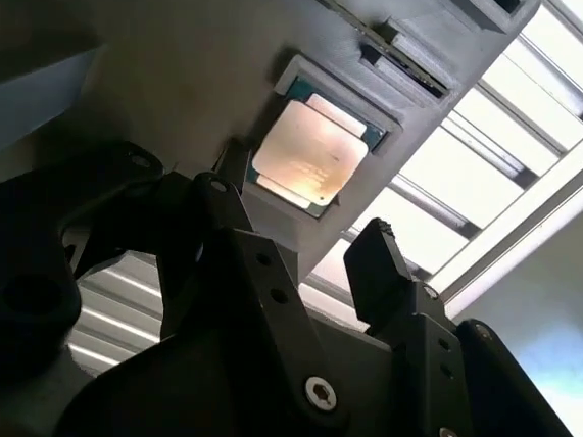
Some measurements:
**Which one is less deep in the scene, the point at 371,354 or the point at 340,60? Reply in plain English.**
In the depth comparison of the point at 371,354 and the point at 340,60, the closer one is the point at 371,354.

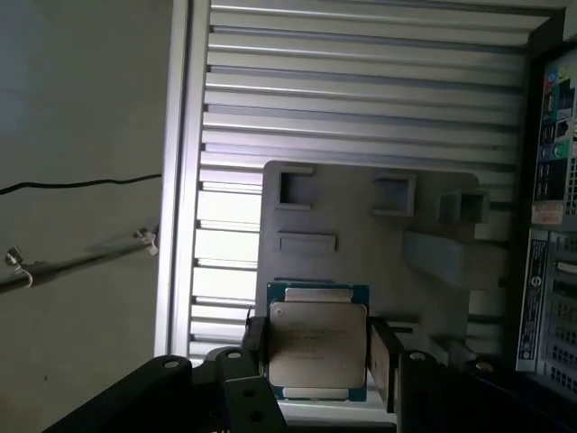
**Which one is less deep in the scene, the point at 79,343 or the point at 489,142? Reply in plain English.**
In the depth comparison of the point at 79,343 and the point at 489,142, the closer one is the point at 489,142.

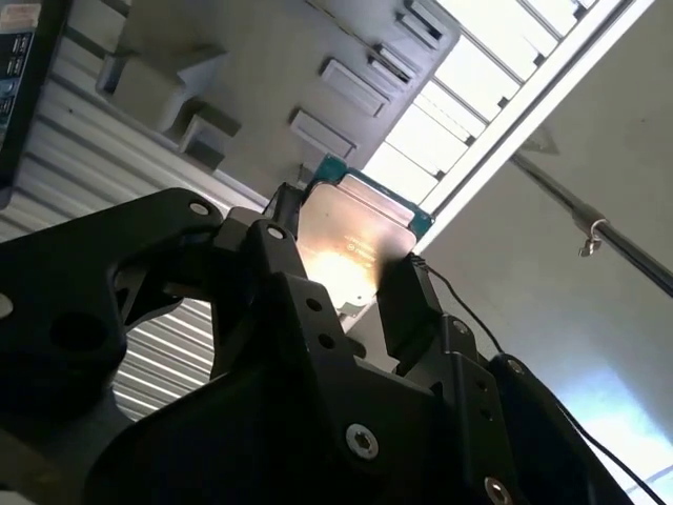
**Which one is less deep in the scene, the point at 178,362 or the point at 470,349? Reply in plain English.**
In the depth comparison of the point at 178,362 and the point at 470,349, the closer one is the point at 470,349.

